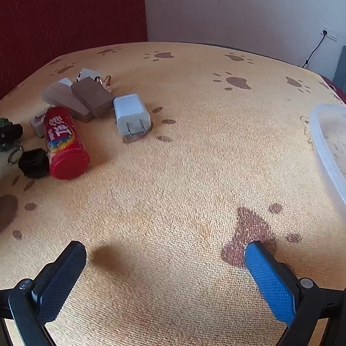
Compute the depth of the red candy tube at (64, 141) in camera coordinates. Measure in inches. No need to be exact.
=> 5
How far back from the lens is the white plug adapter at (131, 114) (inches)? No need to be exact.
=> 7
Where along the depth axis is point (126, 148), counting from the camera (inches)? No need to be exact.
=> 7
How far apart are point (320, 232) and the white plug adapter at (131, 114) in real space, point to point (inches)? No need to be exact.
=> 7
